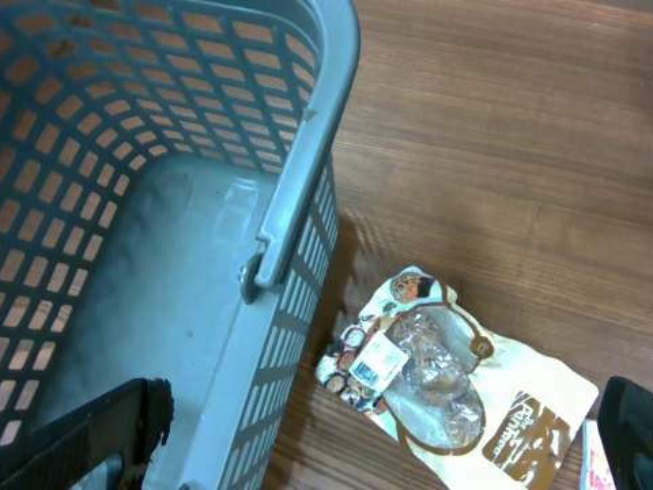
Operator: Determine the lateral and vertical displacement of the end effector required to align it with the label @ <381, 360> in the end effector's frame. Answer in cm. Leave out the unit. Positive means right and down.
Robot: (+0.1, +20.9)
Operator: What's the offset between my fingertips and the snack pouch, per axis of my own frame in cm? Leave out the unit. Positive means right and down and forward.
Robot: (+9.2, +23.3, +22.7)
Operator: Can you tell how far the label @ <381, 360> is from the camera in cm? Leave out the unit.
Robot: 41.8
